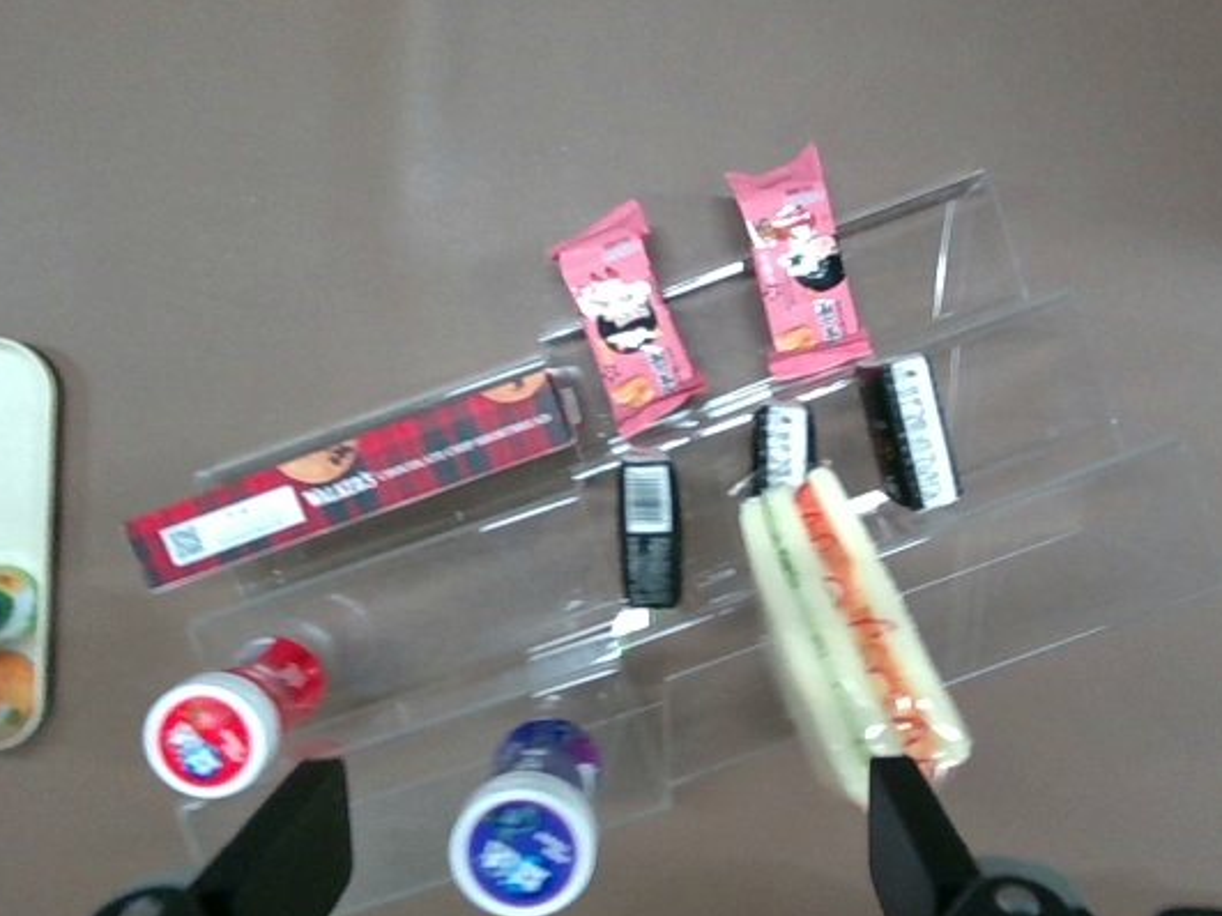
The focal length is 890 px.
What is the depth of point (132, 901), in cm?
9.6
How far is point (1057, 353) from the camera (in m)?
0.56
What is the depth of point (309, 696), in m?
0.47
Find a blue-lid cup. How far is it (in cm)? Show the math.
Position in the image: (525, 841)
Edge pixels: (457, 817), (595, 821)
Size in the image = √((595 − 457)² + (821 − 817)²) = 138 px
True size ≈ 5.4 cm
Distance from the camera = focal length × true size / size in the image = 890 × 5.4 / 138 = 34.8 cm
